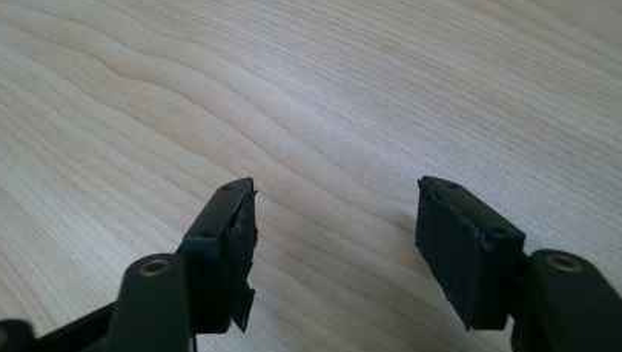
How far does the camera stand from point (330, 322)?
0.110 metres

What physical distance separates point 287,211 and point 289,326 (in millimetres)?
40

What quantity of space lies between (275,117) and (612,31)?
136mm

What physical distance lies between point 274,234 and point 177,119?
0.067 meters

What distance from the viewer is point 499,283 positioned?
0.067 meters

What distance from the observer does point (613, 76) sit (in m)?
0.126

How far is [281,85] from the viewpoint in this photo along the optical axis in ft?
0.467

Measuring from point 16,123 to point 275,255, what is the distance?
0.140 m

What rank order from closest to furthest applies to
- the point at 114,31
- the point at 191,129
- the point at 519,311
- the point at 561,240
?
the point at 519,311 → the point at 561,240 → the point at 191,129 → the point at 114,31

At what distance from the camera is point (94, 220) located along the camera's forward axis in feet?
0.434

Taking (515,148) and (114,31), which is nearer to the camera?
(515,148)

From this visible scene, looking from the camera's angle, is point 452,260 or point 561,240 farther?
point 561,240

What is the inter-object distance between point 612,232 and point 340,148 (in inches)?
3.72

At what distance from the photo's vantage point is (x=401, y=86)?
0.135m

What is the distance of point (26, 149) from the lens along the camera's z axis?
14.8 centimetres

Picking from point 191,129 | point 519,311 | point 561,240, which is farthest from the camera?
point 191,129

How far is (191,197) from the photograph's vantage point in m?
0.131

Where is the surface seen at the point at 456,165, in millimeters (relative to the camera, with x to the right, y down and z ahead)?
(53, -4, 123)

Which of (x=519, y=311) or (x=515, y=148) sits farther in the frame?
(x=515, y=148)

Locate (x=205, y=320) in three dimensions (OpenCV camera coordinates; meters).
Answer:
(-0.022, 0.030, 0.069)

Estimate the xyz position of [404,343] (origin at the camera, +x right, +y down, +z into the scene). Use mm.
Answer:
(30, 53, 106)

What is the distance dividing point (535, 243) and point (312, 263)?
0.075m

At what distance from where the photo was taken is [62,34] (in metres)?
0.169
